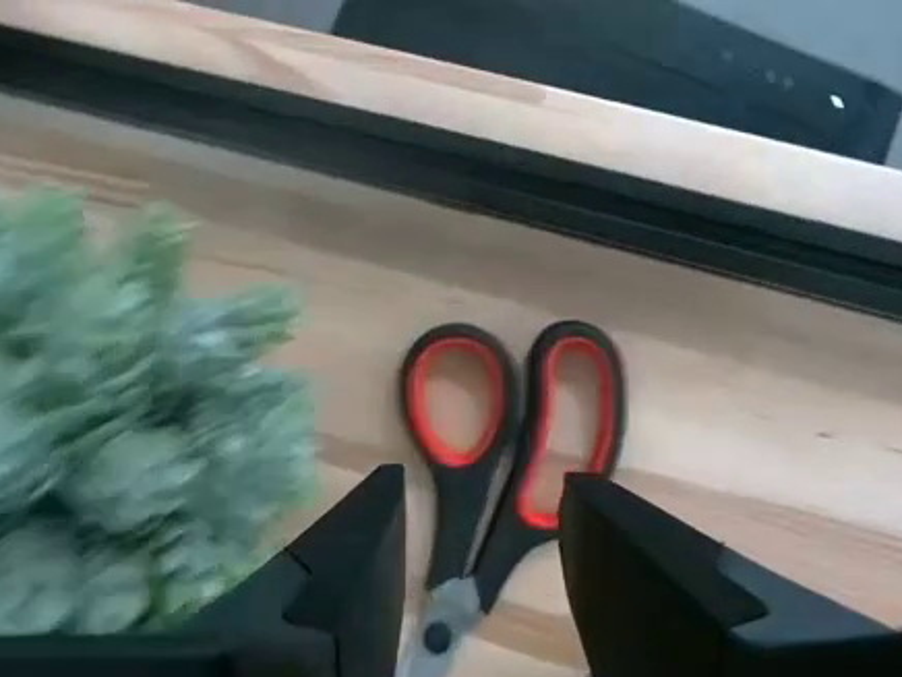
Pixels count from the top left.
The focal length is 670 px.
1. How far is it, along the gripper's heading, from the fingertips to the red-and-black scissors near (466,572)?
around 8.0 cm
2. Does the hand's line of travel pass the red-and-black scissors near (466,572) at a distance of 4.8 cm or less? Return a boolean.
false
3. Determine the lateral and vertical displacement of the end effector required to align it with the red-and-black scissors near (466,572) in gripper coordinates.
0.1 cm to the right, then 7.8 cm down
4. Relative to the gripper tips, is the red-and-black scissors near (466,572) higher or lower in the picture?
lower
